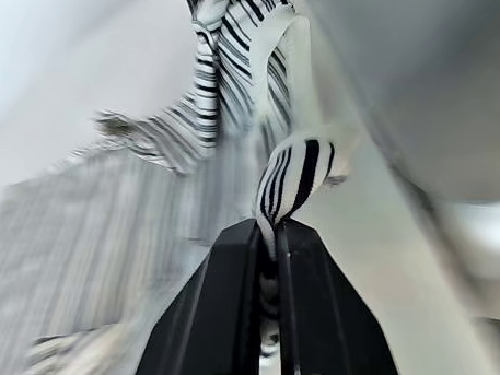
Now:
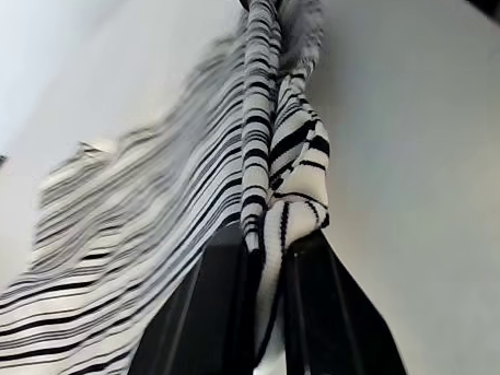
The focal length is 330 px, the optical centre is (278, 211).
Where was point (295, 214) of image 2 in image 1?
moved
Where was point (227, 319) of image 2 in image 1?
on the gripper
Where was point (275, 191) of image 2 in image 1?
moved
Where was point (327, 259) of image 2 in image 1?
on the gripper
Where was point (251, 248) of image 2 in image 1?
on the gripper
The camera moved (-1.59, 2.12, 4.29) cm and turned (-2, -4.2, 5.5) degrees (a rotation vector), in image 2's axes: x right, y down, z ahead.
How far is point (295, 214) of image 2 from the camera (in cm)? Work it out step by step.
In image 1: it moved, so can't triangulate
Depth ~ 7.6 cm
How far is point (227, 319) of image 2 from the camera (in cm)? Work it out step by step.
In image 1: it moves with the camera, so can't triangulate
Depth ~ 5.9 cm
